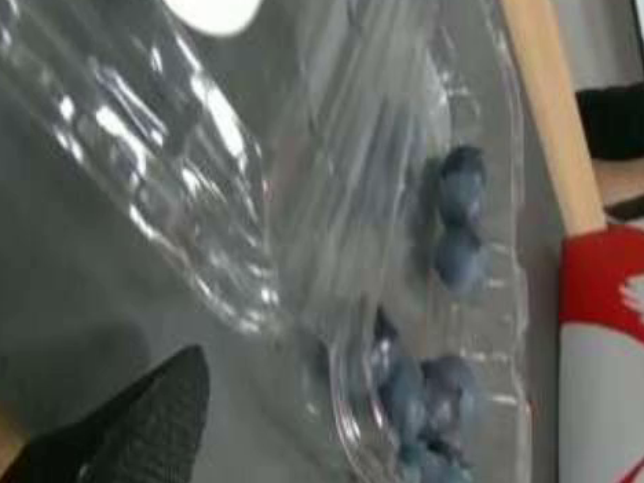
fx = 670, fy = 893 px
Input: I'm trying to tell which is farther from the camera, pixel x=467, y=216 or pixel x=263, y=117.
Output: I'd go with pixel x=467, y=216.
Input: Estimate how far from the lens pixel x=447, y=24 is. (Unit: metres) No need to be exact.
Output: 0.32 meters.
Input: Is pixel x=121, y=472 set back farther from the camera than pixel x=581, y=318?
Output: Nope.
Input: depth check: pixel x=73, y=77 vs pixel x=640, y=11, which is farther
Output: Pixel x=640, y=11 lies farther out.
